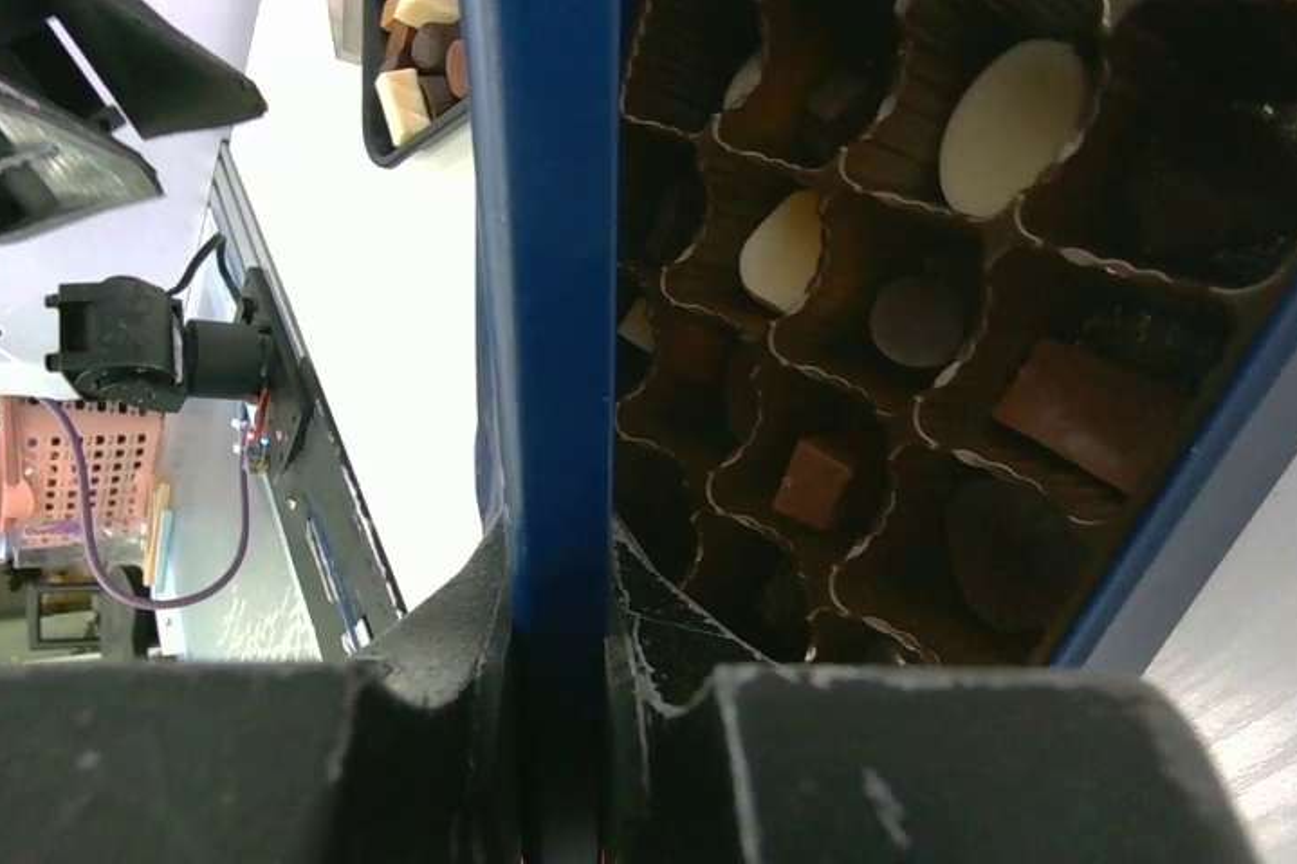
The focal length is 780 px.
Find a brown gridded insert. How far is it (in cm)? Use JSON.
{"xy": [1122, 273], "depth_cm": 14.3}
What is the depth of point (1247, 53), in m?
0.143
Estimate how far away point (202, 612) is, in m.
0.809
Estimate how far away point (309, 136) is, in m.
0.592
